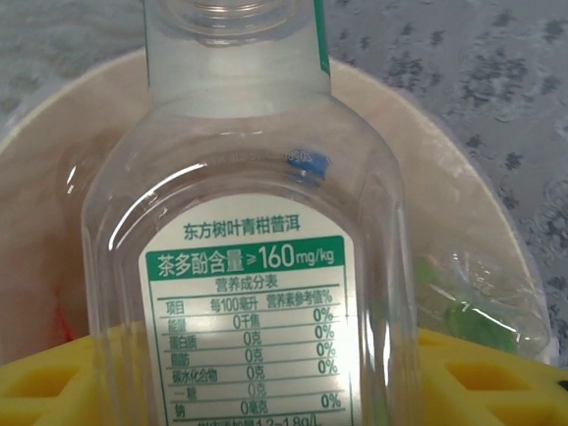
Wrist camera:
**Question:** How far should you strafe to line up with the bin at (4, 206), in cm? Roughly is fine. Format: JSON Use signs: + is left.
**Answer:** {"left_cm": 10}

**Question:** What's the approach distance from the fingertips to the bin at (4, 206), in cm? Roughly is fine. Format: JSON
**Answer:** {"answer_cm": 7}

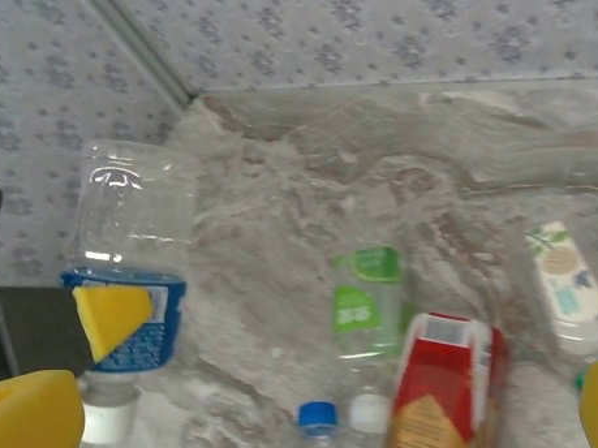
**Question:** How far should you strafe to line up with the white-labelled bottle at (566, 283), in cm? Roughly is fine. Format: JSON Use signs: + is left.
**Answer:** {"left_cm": -16}

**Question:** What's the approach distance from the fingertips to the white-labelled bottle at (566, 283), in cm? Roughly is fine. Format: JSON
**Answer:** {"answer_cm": 21}

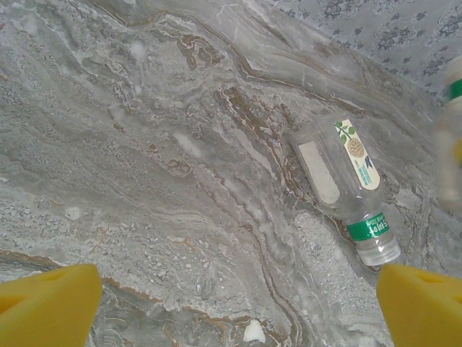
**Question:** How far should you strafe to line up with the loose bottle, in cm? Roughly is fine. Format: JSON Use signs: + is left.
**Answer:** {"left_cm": -11}

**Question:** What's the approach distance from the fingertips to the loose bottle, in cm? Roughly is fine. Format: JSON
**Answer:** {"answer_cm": 18}

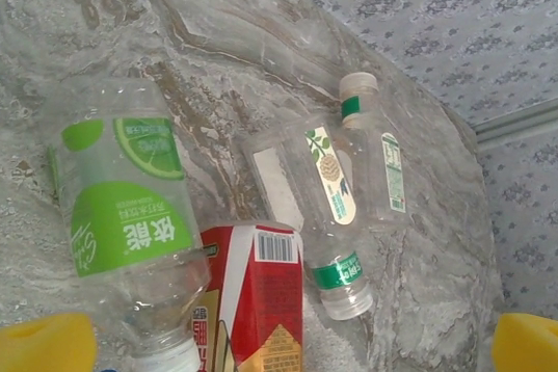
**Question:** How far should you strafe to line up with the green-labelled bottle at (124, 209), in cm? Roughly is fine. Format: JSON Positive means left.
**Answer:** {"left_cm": 8}

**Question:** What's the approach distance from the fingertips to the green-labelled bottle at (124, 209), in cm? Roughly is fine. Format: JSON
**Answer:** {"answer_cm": 10}

